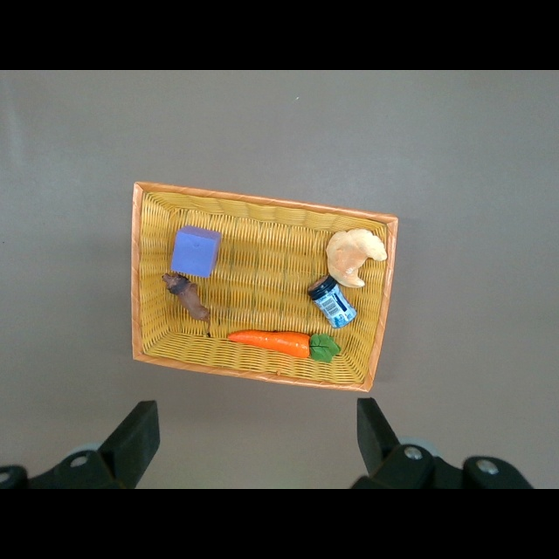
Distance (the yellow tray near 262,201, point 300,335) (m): 0.232
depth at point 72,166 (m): 0.556
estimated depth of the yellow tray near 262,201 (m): 0.492
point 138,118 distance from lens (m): 0.540
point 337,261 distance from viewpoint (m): 0.526
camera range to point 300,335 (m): 0.574
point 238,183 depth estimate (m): 0.554
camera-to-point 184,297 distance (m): 0.530
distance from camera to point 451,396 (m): 0.614
